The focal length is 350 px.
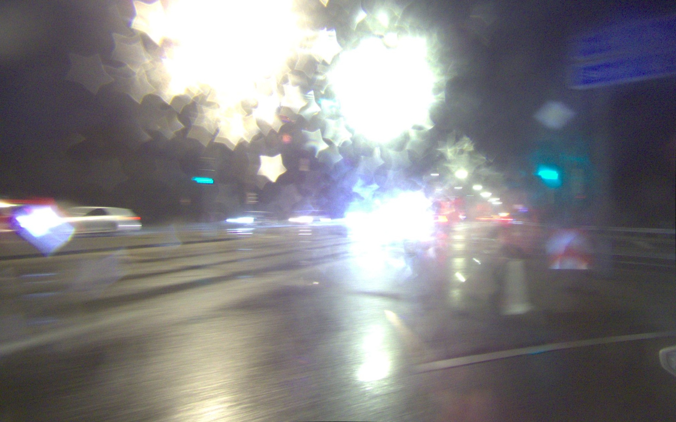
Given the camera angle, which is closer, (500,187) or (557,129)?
(557,129)

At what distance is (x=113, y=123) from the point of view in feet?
117

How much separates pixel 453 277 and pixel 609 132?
4791 millimetres

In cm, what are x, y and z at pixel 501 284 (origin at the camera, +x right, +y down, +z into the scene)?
(339, 143, 729)

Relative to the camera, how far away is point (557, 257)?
259 inches

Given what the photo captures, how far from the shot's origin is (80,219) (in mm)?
15904

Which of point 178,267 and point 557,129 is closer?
point 178,267

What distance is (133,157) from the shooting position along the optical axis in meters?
38.9

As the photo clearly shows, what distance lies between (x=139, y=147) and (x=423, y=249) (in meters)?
34.7

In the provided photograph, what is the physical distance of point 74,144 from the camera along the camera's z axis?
3637 centimetres

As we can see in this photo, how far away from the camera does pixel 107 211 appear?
17.0m

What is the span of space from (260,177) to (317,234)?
34793mm

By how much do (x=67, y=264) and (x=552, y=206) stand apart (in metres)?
12.3

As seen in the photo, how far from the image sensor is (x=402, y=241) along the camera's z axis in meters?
15.6

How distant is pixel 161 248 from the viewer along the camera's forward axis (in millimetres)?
10933

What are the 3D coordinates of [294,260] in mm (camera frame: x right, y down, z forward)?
(-1298, 1248, 9672)

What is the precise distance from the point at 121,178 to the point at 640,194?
139 ft

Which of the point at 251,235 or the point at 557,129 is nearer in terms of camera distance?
the point at 557,129

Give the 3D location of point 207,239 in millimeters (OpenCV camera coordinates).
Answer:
(-5393, 1024, 14065)

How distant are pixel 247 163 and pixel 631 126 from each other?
5056 centimetres

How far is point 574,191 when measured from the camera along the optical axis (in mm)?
16290

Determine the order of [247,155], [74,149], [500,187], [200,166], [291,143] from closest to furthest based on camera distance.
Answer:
[200,166] < [74,149] < [500,187] < [247,155] < [291,143]

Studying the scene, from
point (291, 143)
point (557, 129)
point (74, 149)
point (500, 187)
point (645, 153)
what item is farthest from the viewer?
point (291, 143)
